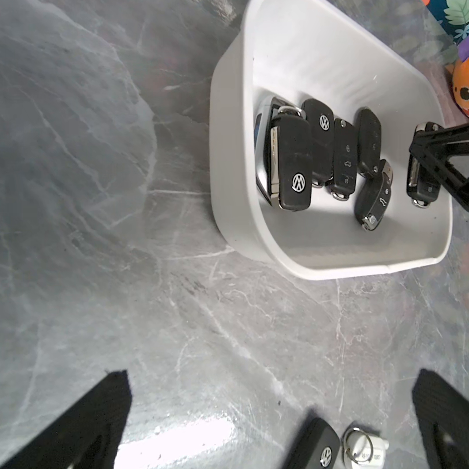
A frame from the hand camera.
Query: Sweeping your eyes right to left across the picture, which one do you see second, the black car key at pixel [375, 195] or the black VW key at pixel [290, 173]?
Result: the black VW key
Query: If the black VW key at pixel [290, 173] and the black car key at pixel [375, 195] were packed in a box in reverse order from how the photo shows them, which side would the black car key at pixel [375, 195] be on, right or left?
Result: left
